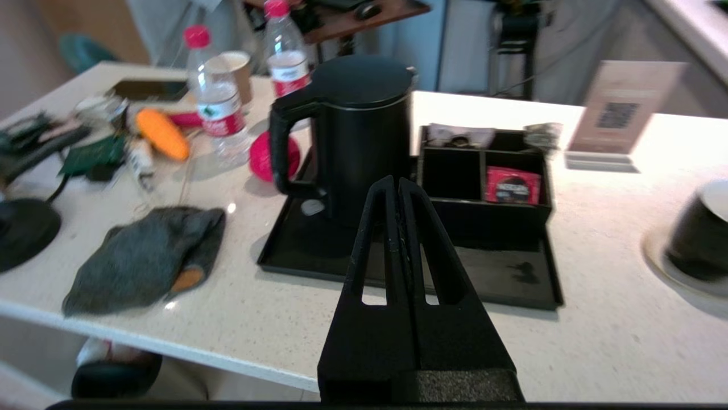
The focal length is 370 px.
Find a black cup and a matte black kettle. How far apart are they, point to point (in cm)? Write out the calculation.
Black cup: at (696, 251), depth ~ 41.3 cm
Matte black kettle: at (355, 98), depth ~ 38.0 cm
Gap across the image ~ 41.5 cm
Depth gap = 41.3 - 38.0 = 3.3 cm
Total distance = sqrt(gap across the image**2 + depth gap**2) = sqrt(41.5**2 + 3.3**2) = 41.6 cm
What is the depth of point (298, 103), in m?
0.382
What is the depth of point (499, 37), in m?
1.397
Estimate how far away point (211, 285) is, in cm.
45.2
